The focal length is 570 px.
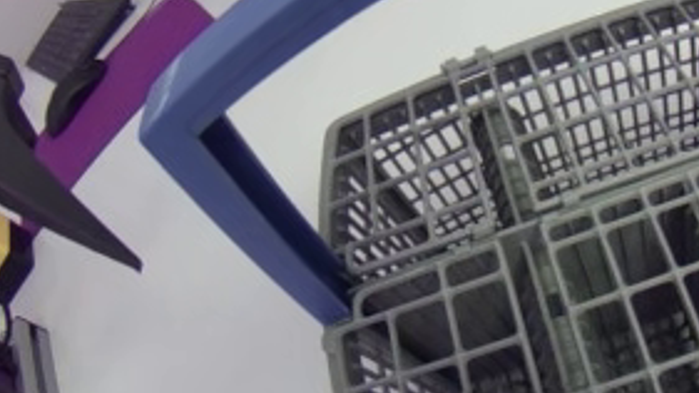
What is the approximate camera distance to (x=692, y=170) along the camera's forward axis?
130 millimetres

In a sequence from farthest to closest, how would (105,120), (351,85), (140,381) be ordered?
1. (105,120)
2. (351,85)
3. (140,381)

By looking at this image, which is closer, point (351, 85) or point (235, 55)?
point (235, 55)

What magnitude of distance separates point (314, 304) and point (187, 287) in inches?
10.67

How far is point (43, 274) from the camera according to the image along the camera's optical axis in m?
0.548

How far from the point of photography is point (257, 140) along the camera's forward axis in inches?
17.69

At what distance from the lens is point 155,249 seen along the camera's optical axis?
0.447 metres

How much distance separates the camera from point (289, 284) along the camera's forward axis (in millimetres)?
146

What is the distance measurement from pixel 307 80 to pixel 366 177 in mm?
283

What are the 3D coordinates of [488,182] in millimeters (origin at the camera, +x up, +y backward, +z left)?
(4, -162, -40)

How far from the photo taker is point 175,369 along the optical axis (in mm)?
365

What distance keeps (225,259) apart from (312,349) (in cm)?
11.2

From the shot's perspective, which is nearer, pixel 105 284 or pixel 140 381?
pixel 140 381

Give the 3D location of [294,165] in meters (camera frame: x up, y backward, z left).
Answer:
(0.023, -0.407, 0.040)

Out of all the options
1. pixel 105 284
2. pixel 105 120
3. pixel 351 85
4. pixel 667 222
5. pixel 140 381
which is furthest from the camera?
pixel 105 120

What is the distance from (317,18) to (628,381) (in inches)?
3.77

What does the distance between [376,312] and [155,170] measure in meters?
0.411

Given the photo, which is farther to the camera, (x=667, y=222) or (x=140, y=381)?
(x=140, y=381)

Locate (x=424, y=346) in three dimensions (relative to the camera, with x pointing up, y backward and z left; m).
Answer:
(-0.042, -0.155, -0.020)

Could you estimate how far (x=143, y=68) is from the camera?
669 mm

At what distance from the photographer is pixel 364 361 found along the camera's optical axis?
0.532 ft

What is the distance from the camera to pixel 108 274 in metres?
0.471

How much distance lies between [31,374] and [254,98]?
0.308 m
